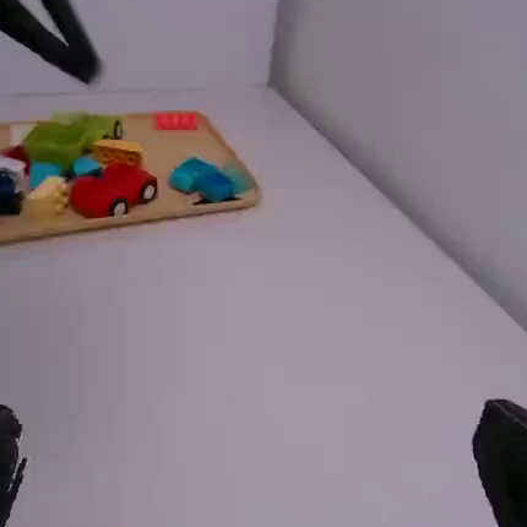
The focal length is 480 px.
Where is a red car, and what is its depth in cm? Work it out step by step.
Pixel: (126, 186)
Edges: (74, 207), (151, 175)
Apparent size = sqrt((151 - 74)^2 + (207 - 175)^2) = 83 px
Physical size: about 9.3 cm
Distance = focal length * physical size / apparent size = 480 * 9.3 / 83 = 53.8 cm
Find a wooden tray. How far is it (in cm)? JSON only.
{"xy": [167, 148], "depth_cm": 67.0}
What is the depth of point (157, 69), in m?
0.832
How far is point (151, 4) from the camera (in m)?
0.767
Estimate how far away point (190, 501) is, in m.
0.304
